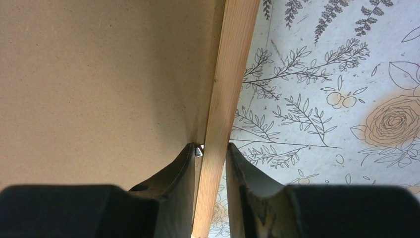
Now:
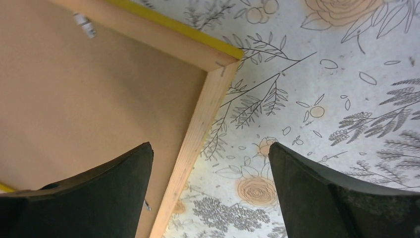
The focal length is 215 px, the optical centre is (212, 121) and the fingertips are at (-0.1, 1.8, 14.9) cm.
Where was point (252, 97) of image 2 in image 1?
[273, 149]
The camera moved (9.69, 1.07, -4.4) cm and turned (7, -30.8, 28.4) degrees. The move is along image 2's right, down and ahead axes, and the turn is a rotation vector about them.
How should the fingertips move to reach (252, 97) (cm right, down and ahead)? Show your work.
Match in image 1: (273, 149)
Lens distortion: small
With the camera's turn undone = (273, 149) rotated by (-7, 30.8, -28.4) degrees = (455, 109)
Disparity in x = 455 − 252 = 203 px
Pixels from centre = 455 − 212 = 243 px
Depth = (focal length × move right − pixels from centre × move ahead) ÷ disparity = (215 × 9.69 − 243 × (-4.4)) ÷ 203 = (2083.35 − (-1069.2)) ÷ 203 = 3152.55 ÷ 203 = 15.5 cm
Right of the camera = (x − centre x) × depth ÷ focal length = (252 − 212) × 15.5 ÷ 215 = 2.9 cm
Down from the camera = (y − centre y) × depth ÷ focal length = (97 − 121) × 15.5 ÷ 215 = -1.7 cm
From the fingertips = (right, down, depth) − fingertips = (2.9, -1.7, 15.5) − (-0.1, 1.8, 14.9) = (3.0, -3.5, 0.6) cm
If I closed now, would that point be between the fingertips? no
